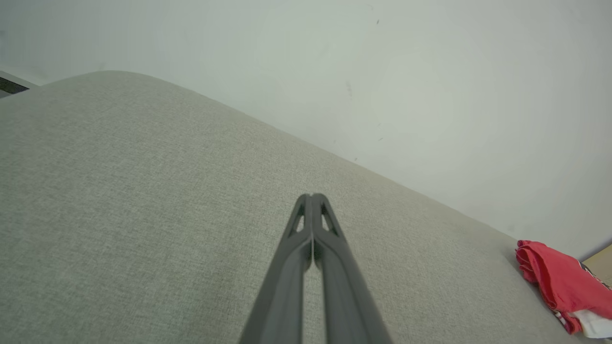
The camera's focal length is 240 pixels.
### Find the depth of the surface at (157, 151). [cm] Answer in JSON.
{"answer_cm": 23.3}

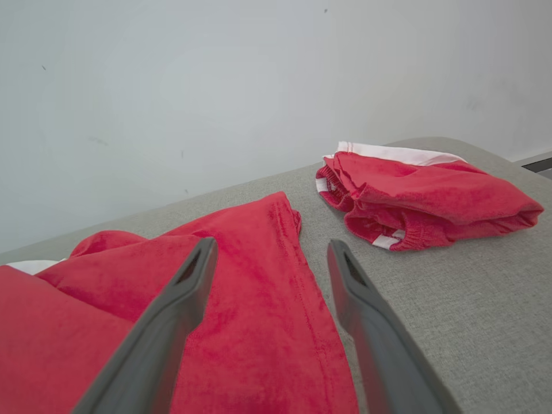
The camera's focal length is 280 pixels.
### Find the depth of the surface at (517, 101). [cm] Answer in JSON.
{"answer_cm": 68.2}

